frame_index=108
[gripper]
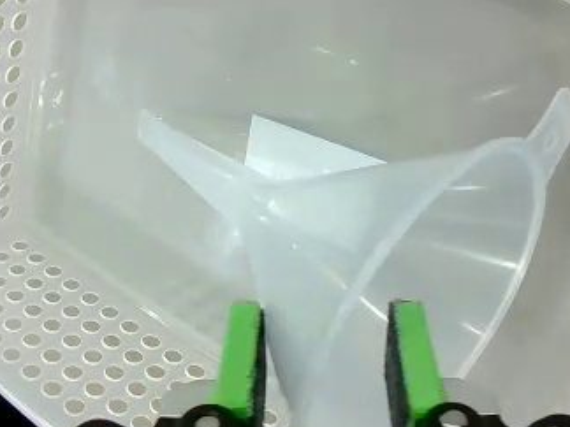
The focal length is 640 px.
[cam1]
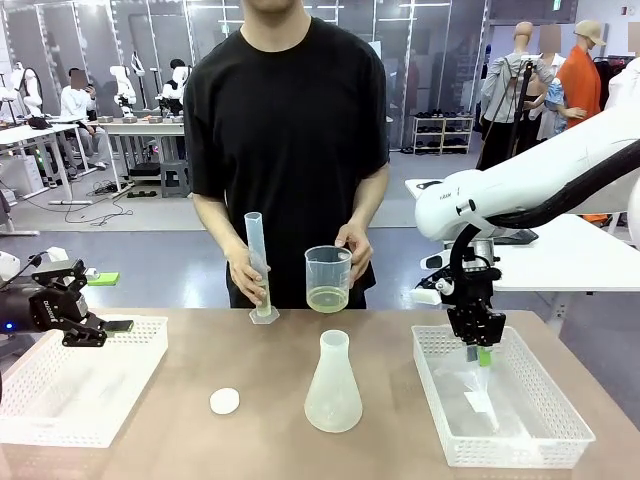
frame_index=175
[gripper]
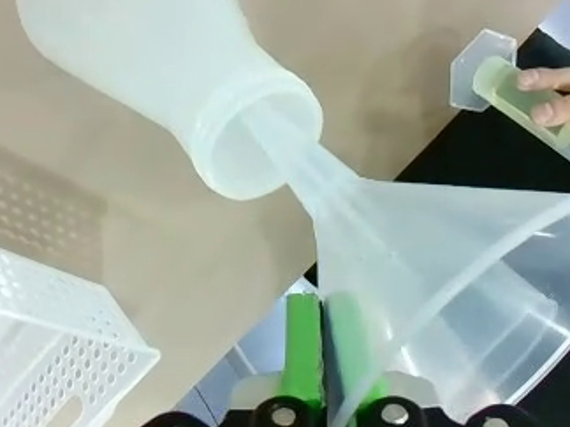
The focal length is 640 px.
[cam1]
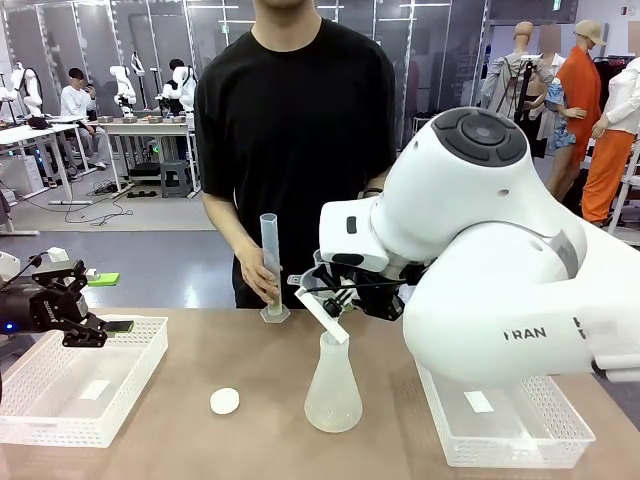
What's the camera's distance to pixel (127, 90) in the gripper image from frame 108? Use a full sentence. Along the camera's viewing axis, pixel (127, 90) in the gripper image from frame 108 is 24.4 cm out.
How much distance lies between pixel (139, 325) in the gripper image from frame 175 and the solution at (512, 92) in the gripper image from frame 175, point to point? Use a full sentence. The distance from pixel (139, 325) in the gripper image from frame 175 to the solution at (512, 92) in the gripper image from frame 175 is 34.1 cm.
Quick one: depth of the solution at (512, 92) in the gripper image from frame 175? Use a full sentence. The camera is separated from the solution at (512, 92) in the gripper image from frame 175 by 40.2 cm.
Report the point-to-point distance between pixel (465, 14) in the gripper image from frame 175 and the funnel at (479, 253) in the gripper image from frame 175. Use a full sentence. The estimated distance from the funnel at (479, 253) in the gripper image from frame 175 to pixel (465, 14) in the gripper image from frame 175 is 41.5 cm.
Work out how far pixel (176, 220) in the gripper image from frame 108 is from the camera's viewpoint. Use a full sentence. From where the picture was taken, pixel (176, 220) in the gripper image from frame 108 is about 25.6 cm away.
